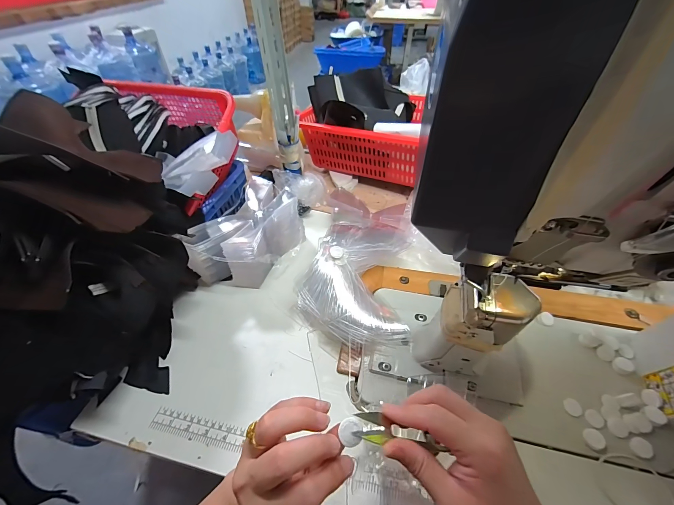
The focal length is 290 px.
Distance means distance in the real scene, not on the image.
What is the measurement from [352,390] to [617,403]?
333 millimetres

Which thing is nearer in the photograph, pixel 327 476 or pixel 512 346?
pixel 327 476

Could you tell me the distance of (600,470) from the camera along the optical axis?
1.097ft

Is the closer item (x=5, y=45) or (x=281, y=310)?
(x=281, y=310)

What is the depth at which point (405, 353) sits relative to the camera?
16.34 inches

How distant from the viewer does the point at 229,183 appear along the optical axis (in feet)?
2.156

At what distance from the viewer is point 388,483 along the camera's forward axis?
31.5 cm

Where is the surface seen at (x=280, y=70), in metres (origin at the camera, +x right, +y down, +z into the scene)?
(-0.107, -0.344, 0.550)

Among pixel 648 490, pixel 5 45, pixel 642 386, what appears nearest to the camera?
pixel 648 490

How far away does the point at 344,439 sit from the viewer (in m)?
0.220

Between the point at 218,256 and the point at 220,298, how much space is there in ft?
0.288

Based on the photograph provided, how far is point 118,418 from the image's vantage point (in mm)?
383

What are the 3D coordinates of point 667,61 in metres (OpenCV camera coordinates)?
(0.105, -0.060, 0.092)

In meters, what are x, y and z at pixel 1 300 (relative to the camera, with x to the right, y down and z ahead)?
(-0.395, 0.057, 0.342)

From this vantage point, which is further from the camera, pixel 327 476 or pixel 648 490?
pixel 648 490

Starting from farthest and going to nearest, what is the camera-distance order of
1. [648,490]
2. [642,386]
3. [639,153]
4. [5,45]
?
[5,45], [642,386], [648,490], [639,153]

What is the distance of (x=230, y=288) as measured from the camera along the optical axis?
0.532m

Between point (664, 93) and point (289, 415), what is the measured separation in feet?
0.815

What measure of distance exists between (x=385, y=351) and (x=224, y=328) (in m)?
0.260

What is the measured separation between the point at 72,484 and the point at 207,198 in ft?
3.158

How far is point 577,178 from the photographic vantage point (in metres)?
0.128

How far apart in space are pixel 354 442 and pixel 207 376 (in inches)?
11.09

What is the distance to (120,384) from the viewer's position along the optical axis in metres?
0.410
